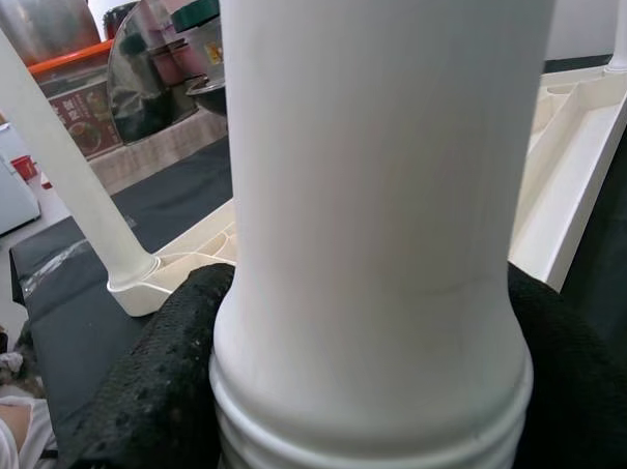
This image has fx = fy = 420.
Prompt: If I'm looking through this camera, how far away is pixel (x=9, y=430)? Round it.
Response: 81 centimetres

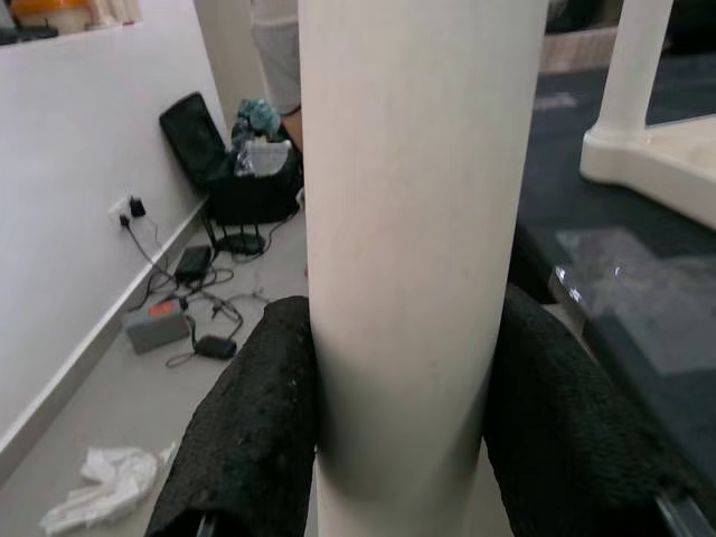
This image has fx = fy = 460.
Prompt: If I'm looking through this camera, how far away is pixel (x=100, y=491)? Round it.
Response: 107 centimetres

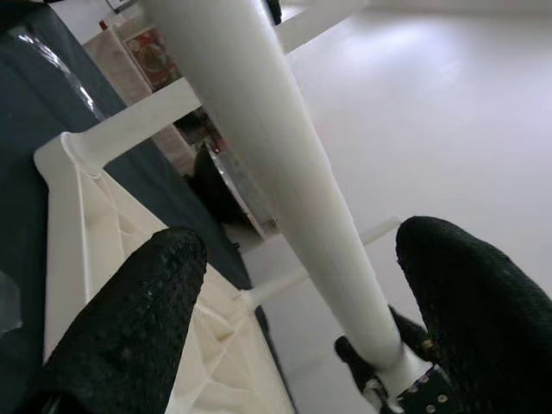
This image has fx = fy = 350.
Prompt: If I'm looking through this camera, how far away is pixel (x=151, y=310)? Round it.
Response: 7 centimetres

